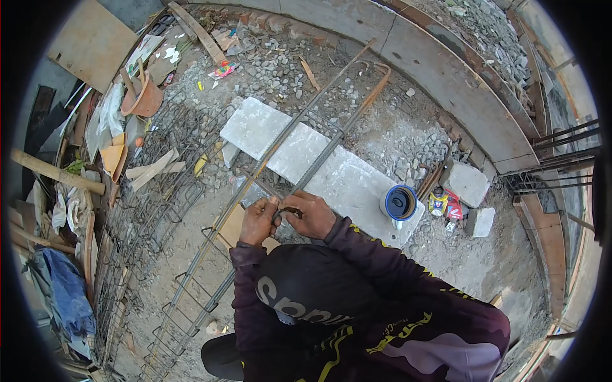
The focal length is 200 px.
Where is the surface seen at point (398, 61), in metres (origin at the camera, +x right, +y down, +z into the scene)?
(0.335, -0.502, 0.544)

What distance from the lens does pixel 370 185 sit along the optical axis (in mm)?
466

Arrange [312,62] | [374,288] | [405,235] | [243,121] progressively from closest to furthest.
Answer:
[374,288]
[405,235]
[243,121]
[312,62]

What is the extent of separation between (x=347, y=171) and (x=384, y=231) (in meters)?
0.175

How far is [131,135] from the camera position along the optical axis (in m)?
0.672

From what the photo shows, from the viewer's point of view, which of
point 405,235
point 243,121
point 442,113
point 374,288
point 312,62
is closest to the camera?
point 374,288

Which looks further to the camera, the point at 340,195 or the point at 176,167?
the point at 176,167

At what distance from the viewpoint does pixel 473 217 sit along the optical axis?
0.574 m

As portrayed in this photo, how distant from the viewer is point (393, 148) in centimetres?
65.1

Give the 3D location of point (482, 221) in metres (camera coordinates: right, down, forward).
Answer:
(0.677, 0.098, 0.535)

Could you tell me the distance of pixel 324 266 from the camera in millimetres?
307

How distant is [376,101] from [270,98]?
414 millimetres

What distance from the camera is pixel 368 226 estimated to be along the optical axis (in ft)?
1.517

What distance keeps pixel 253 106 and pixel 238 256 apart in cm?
40.9

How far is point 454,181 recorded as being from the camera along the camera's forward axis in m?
0.569

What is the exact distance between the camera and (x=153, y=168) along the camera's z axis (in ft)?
2.123

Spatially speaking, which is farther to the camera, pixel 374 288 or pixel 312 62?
pixel 312 62

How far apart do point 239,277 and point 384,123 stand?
0.670 metres

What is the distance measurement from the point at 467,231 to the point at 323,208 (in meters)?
0.697

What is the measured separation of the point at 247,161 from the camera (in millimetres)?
725

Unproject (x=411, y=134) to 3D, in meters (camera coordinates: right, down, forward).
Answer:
(0.384, -0.232, 0.635)

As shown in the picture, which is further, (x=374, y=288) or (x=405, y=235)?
(x=405, y=235)

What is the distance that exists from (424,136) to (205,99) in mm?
950
